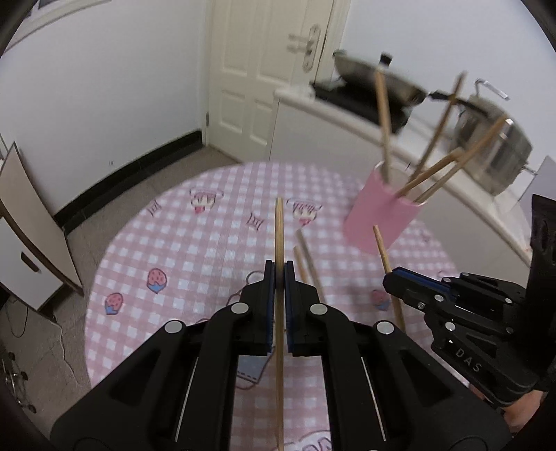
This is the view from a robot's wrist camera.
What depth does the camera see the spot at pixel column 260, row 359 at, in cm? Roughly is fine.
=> The depth is 18 cm.
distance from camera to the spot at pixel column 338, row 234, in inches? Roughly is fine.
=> About 12 in.
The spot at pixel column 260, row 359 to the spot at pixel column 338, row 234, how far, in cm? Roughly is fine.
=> It comes to 20 cm.
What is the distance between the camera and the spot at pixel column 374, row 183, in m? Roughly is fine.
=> I'd estimate 0.23 m.
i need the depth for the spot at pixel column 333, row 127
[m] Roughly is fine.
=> Estimated at 0.48 m.
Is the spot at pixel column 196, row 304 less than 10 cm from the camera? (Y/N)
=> N
